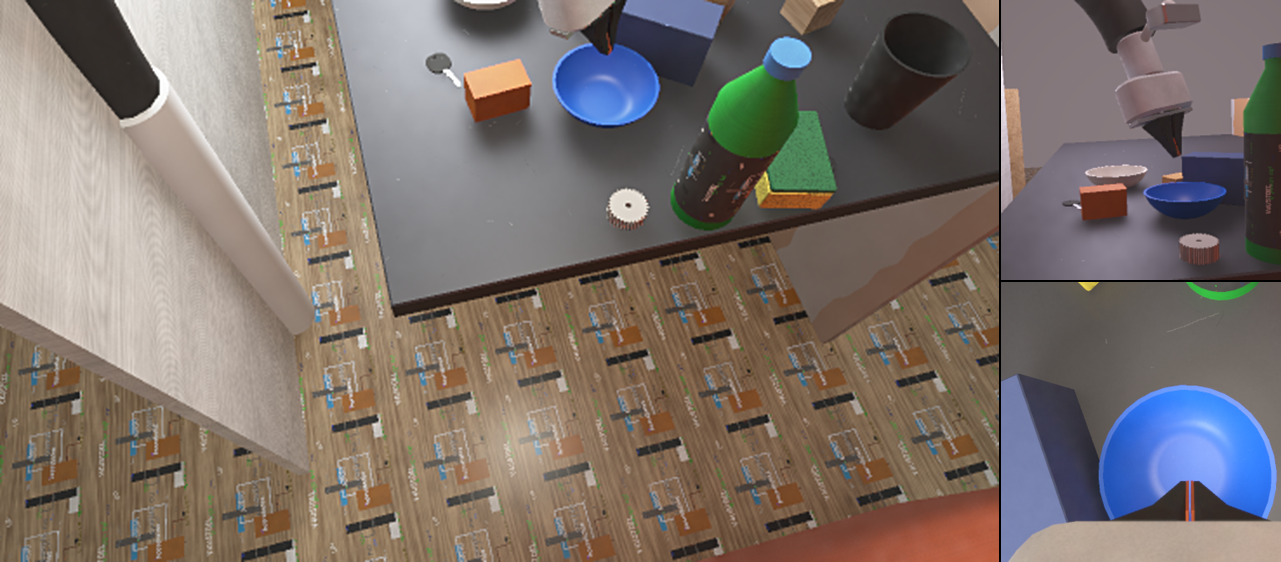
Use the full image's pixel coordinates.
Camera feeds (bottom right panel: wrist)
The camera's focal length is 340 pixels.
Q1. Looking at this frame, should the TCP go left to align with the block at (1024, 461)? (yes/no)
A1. Yes.

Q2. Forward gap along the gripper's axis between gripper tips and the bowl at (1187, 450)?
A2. Around 8 cm to go.

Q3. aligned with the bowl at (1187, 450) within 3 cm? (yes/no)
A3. Yes.

